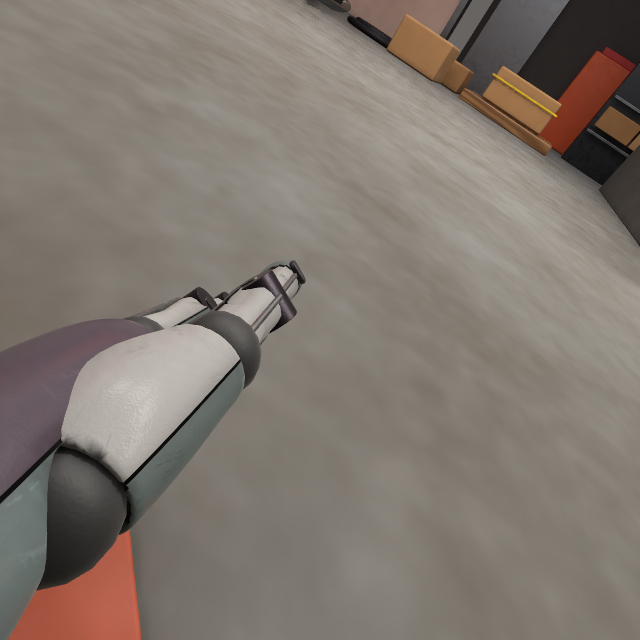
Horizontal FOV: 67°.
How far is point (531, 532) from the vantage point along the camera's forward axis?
36.4cm

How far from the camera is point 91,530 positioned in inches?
2.86

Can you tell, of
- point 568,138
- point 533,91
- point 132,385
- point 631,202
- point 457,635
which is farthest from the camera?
point 568,138

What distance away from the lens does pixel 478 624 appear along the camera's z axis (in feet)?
0.92

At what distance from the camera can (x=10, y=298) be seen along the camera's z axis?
286 millimetres

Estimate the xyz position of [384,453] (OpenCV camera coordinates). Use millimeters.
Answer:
(47, 97, 348)

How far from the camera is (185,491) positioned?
25.1 centimetres

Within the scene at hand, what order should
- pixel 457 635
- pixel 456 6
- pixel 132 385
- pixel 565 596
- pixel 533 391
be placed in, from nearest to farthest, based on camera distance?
pixel 132 385 → pixel 457 635 → pixel 565 596 → pixel 533 391 → pixel 456 6

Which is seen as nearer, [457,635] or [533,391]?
[457,635]

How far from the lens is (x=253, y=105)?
0.85 meters

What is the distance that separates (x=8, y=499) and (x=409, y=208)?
845 millimetres

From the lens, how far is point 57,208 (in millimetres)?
370

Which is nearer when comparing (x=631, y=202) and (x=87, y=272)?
(x=87, y=272)

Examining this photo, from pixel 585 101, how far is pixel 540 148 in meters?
2.61

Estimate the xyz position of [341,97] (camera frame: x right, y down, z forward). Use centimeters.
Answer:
(6.0, -62.1, 134.0)

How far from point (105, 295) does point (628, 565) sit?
1.507 ft

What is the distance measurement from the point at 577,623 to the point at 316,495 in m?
0.20

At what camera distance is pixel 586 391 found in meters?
0.63

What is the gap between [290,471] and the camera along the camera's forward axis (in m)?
0.29

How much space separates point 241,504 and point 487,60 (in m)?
7.34

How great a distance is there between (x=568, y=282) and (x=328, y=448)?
909 mm

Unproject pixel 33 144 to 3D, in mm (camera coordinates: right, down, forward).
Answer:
(-249, -153, 418)

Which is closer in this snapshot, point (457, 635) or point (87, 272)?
point (457, 635)
